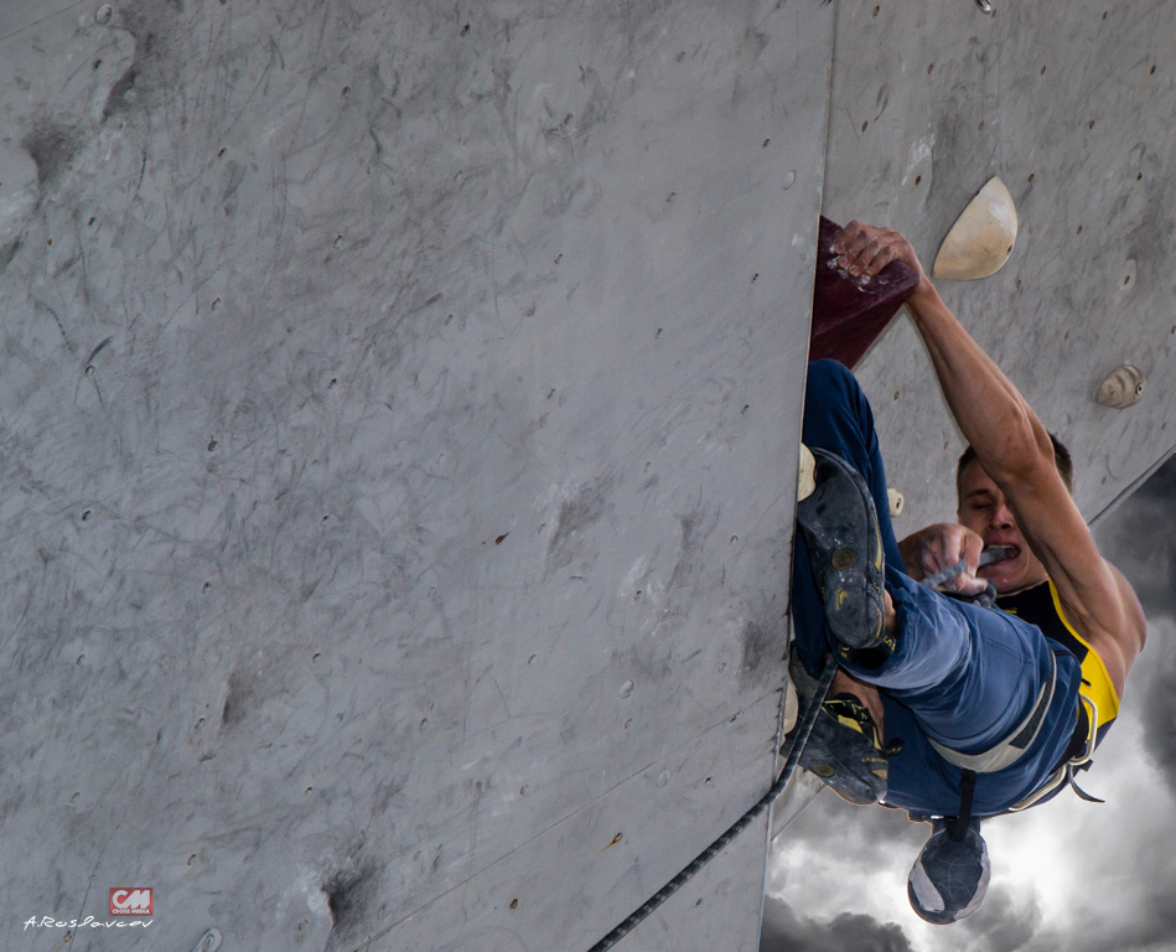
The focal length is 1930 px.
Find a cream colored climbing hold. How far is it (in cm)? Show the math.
Position in the image: (979, 237)
Edge pixels: (952, 280), (1008, 190)
Size in pixels = sqrt((1008 - 952)^2 + (280 - 190)^2) = 106 px
True size ≈ 18.3 cm
Depth = focal length * true size / size in pixels = 1930 * 18.3 / 106 = 333.2 cm
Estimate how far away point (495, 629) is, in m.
2.29
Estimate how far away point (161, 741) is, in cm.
206.1
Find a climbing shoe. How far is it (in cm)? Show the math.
Position in the image: (846, 555)
Edge pixels: (824, 451), (861, 650)
Size in pixels = sqrt((861 - 824)^2 + (650 - 451)^2) = 202 px
True size ≈ 26.0 cm
Depth = focal length * true size / size in pixels = 1930 * 26.0 / 202 = 248.4 cm
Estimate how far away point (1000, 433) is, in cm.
281.7
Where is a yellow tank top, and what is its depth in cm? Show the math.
Position in the image: (1065, 634)
Edge pixels: (1025, 589), (1117, 715)
Size in pixels = sqrt((1117 - 1025)^2 + (715 - 589)^2) = 156 px
True size ≈ 23.9 cm
Depth = focal length * true size / size in pixels = 1930 * 23.9 / 156 = 295.7 cm
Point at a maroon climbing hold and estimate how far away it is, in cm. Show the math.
Position in the image: (853, 303)
Edge pixels: (840, 226), (842, 362)
Size in pixels = sqrt((842 - 840)^2 + (362 - 226)^2) = 136 px
True size ≈ 19.5 cm
Depth = focal length * true size / size in pixels = 1930 * 19.5 / 136 = 276.7 cm
